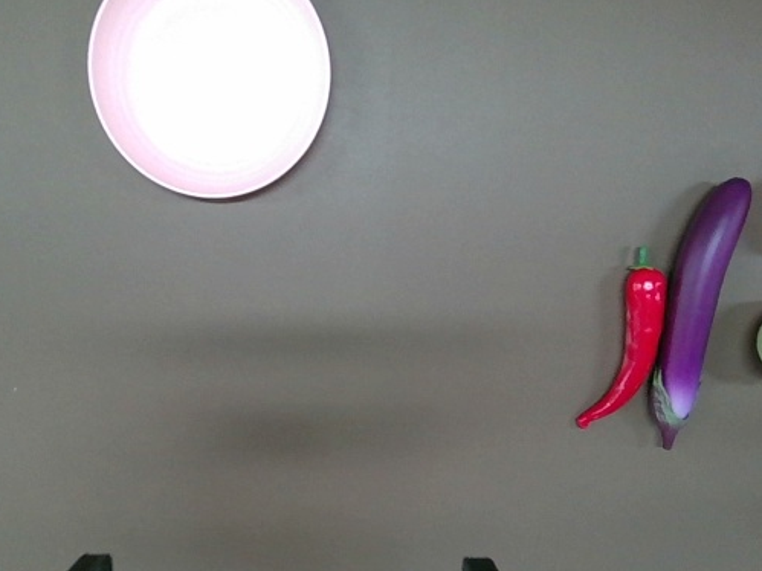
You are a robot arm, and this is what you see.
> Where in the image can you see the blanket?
I can't spot any blanket.
> Point to the pink plate.
column 209, row 80
